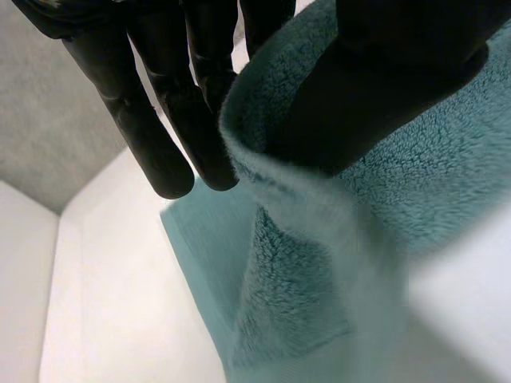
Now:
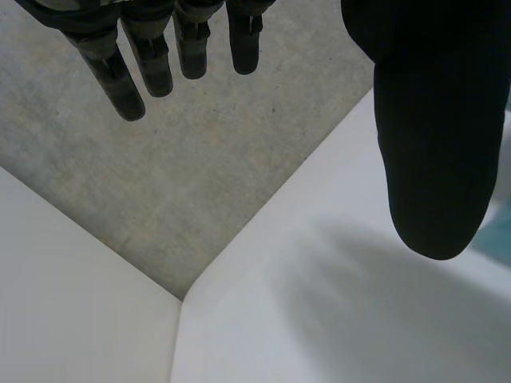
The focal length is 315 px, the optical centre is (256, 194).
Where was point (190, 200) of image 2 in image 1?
[65, 130]
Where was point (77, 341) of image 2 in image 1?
out of view
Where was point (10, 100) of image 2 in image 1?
out of view
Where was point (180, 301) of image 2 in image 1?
[58, 215]
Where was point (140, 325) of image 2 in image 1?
[22, 229]
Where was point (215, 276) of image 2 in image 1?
[89, 194]
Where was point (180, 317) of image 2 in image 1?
[59, 227]
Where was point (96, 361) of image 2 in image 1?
out of view
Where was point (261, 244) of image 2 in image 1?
[128, 170]
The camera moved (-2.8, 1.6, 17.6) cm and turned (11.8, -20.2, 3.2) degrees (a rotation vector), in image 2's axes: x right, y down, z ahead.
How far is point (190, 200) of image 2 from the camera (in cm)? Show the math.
Same point in image 1: (65, 130)
Lens distortion: small
Corrected for the turn = (65, 130) rotated by (-11.8, 20.2, -3.2) degrees = (196, 207)
Parallax in y = 207 − 200 = 7 px, too small to triangulate
Depth by eye ≈ 54.0 cm
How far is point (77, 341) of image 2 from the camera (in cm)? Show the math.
Same point in image 1: out of view, so can't triangulate
Depth by eye ≈ 31.9 cm
